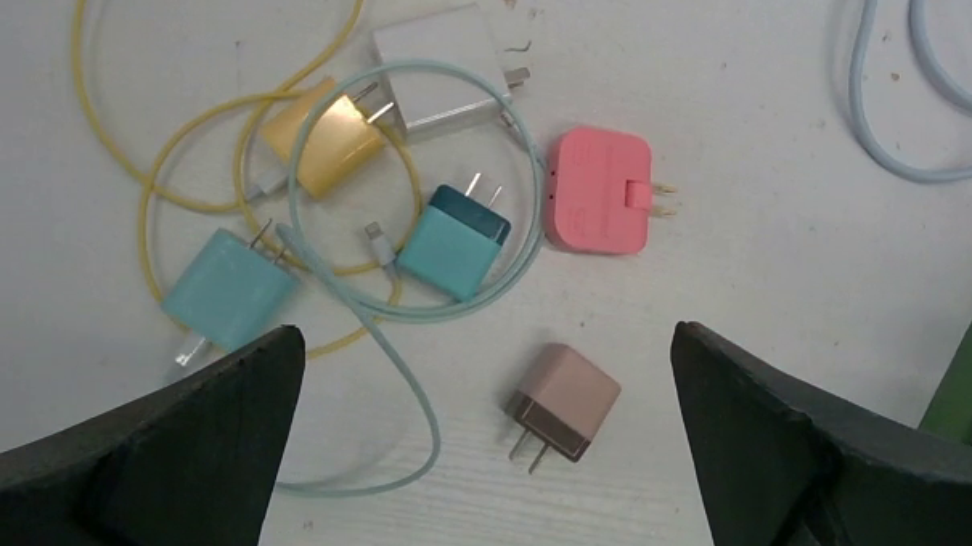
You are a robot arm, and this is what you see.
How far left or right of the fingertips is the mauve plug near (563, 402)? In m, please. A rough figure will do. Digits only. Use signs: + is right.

0.03

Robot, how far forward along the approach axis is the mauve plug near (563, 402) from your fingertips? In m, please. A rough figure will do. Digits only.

0.06

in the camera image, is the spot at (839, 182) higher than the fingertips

yes

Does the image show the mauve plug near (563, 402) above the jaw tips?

no

